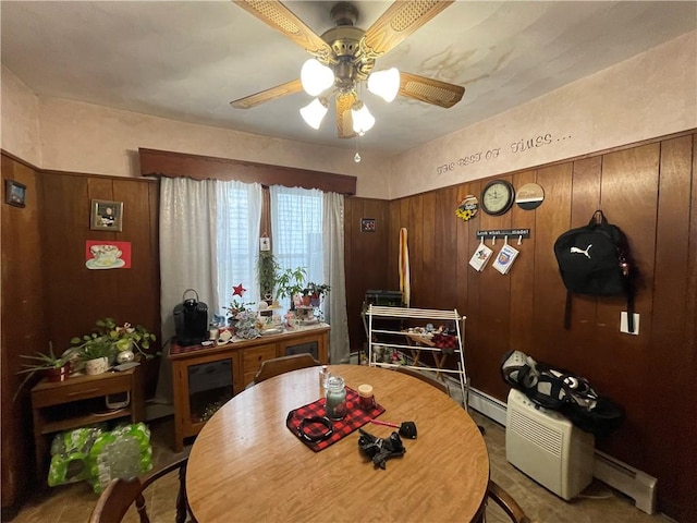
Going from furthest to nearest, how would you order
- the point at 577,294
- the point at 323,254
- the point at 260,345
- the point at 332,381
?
the point at 323,254
the point at 260,345
the point at 577,294
the point at 332,381

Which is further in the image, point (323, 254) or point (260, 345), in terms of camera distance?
point (323, 254)

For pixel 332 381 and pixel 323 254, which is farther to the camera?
pixel 323 254

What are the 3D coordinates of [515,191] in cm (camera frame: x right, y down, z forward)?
(129, -54, 221)

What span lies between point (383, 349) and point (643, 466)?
194 cm

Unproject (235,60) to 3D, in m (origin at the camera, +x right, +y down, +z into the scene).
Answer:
(-0.64, -1.15, 1.64)

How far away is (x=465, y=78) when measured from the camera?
1814 mm

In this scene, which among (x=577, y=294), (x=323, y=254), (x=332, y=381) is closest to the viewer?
(x=332, y=381)

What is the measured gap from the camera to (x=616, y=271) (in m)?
1.63

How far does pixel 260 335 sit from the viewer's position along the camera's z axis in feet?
7.77

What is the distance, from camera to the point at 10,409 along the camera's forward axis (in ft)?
5.32

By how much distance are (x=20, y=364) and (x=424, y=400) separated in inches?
92.9

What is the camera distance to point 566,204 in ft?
6.30

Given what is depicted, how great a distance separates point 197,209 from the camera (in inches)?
96.8

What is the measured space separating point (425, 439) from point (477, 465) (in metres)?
0.20

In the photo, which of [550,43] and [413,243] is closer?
[550,43]

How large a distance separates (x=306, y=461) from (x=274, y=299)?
1.89 m

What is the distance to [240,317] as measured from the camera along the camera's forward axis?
241 centimetres

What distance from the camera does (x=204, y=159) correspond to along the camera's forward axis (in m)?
2.45

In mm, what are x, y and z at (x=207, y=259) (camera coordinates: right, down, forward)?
(-1235, -14, 2506)

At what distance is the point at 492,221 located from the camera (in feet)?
7.80

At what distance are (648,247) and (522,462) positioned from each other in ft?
4.95

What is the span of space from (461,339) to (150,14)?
297 centimetres
